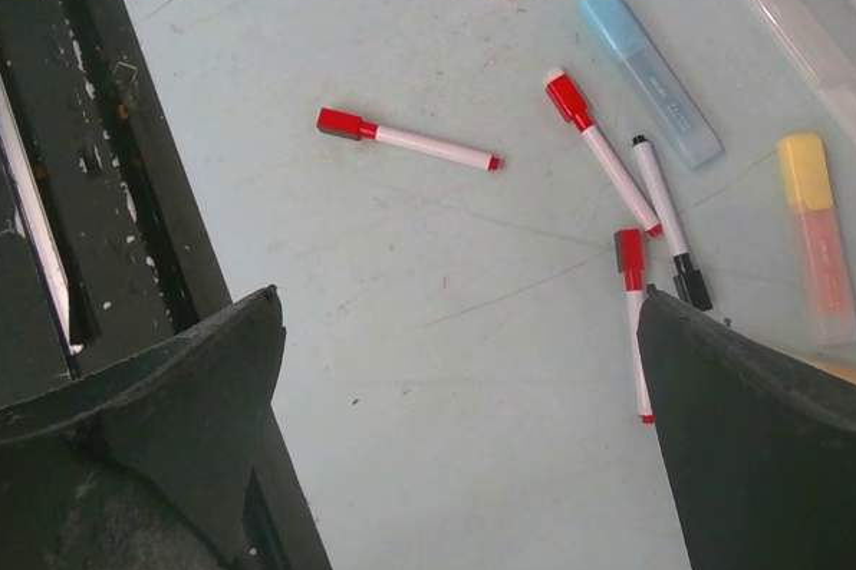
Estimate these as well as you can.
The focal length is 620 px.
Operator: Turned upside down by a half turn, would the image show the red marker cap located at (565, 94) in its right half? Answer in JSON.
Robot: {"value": "no"}
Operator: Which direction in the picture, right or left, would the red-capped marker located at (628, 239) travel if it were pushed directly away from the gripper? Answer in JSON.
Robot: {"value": "right"}
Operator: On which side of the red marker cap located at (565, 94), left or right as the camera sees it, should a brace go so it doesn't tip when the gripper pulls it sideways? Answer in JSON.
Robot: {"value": "left"}
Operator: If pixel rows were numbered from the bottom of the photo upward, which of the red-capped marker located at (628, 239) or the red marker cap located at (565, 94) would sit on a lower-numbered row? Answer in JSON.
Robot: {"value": "the red-capped marker"}
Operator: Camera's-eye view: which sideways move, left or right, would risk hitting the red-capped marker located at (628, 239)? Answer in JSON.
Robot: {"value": "right"}
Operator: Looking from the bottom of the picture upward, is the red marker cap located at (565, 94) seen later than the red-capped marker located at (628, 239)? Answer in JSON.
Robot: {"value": "yes"}
